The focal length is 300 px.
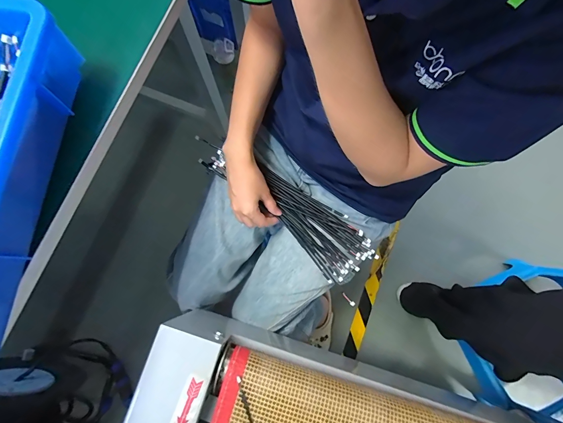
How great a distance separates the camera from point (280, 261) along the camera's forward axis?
1.757 feet

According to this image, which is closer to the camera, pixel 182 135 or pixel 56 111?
pixel 56 111

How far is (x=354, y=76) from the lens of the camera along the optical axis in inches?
8.68

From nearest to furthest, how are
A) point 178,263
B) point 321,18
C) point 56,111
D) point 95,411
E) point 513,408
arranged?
point 321,18
point 56,111
point 178,263
point 513,408
point 95,411

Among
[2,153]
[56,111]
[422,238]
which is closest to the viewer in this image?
[2,153]

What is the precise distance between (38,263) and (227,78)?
968 millimetres

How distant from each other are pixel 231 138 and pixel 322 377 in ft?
1.180

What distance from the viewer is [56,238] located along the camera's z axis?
1.023 ft

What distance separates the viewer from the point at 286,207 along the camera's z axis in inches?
19.57

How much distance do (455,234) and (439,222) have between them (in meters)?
0.066

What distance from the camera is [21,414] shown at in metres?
0.678

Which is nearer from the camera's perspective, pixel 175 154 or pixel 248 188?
pixel 248 188

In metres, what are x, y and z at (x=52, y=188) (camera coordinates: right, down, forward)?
(-0.229, -0.023, 0.303)

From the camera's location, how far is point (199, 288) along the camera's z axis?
0.538 m

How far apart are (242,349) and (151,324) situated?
2.391ft

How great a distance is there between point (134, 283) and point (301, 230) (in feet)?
2.489

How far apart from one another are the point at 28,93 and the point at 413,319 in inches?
42.32

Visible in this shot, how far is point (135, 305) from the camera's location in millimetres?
1004

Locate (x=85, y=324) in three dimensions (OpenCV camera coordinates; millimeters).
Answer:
(-598, 344, 923)

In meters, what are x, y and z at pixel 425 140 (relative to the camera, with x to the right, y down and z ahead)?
(0.135, -0.067, 0.284)

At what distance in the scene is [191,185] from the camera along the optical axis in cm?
111.9

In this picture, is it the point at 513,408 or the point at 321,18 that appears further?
the point at 513,408

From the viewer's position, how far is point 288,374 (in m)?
0.413
